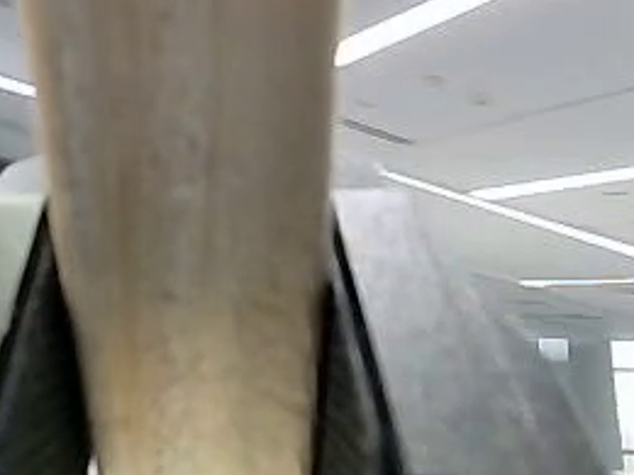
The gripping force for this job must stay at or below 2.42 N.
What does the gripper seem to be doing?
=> Holding a wooden piece.
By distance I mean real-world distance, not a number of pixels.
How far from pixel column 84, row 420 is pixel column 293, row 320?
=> Straight line: 2.6 cm.
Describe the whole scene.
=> A pale brown, wood-like piece fills much of the left side, very close to the camera, with dark and grey gripper parts on either side of it. Behind them is a white ceiling with long, bright strip lights. A bright window is partly visible at the lower right.
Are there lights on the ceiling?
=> Yes, several long strip lights.
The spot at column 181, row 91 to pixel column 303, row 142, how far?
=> Straight line: 1.1 cm.
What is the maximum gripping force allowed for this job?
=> 2.42 N
